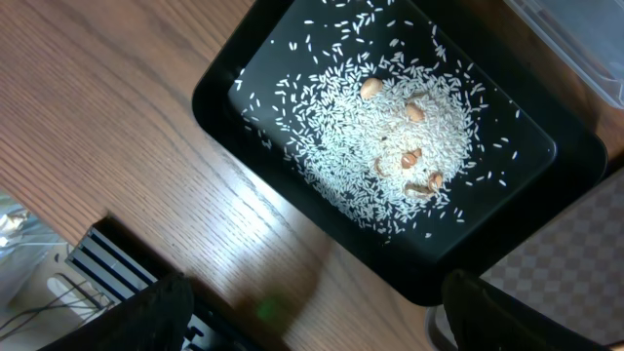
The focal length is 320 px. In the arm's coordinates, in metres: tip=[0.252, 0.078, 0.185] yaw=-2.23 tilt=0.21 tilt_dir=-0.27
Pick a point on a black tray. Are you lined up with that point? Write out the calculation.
Black tray: at (560, 149)
Going straight down, the gripper lands at: (331, 157)
Gap right in the picture ≈ 0.188 m
Gap up in the picture ≈ 0.014 m
Picture right, in the arm's axes = (cos(yaw), sin(yaw)) = (cos(-2.23), sin(-2.23)) = (-0.612, -0.790)
Picture up, in the arm's axes = (-sin(yaw), cos(yaw)) = (0.790, -0.612)
Move = gap right · picture right + gap up · picture up = 0.188 · (-0.612, -0.790) + 0.014 · (0.790, -0.612) = (-0.104, -0.157) m
New position = tip + move = (0.252, 0.078) + (-0.104, -0.157) = (0.148, -0.079) m
Distance to move = √((-0.104)² + (-0.157)²) = 0.188 m
Lined up (within 0.02 m)? 0.188 ≥ 0.02, so no
